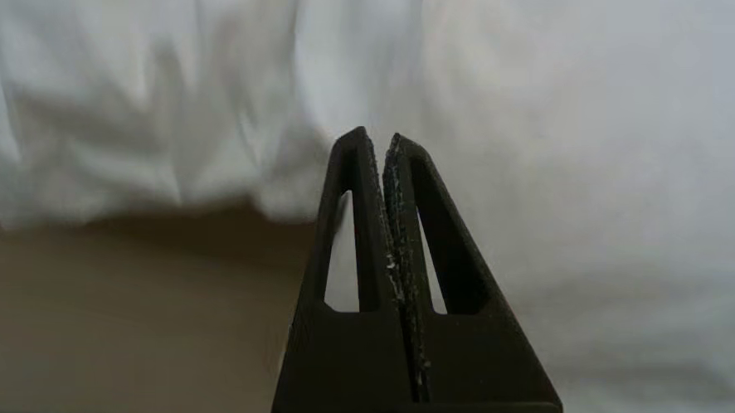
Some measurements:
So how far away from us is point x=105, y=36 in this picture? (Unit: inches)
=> 16.2 inches
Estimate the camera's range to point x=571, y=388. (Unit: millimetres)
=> 432 millimetres
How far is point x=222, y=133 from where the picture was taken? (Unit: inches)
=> 18.3 inches
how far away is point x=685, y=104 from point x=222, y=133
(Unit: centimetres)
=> 35.0 centimetres
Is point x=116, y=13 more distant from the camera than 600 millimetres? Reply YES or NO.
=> NO
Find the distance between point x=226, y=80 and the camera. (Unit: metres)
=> 0.436 metres
